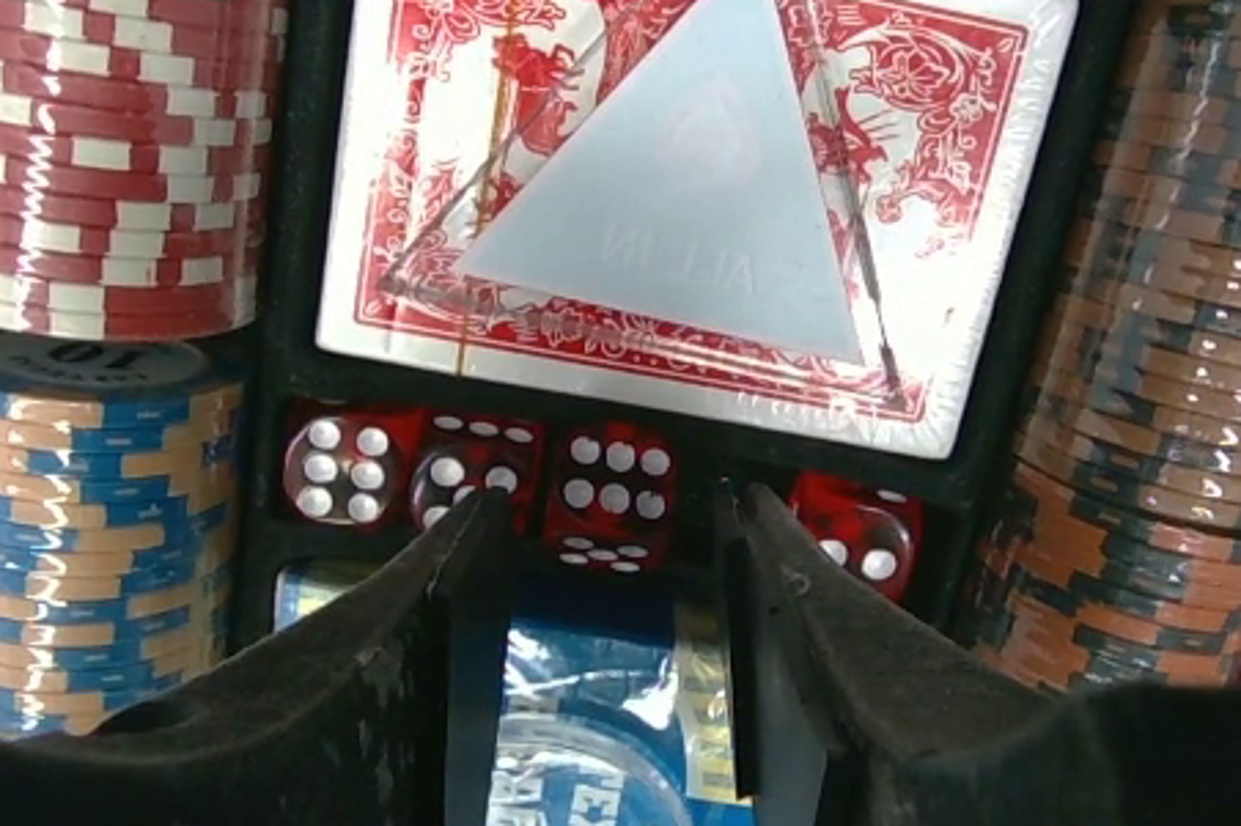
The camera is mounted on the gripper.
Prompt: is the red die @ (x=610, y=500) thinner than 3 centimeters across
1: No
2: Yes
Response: 2

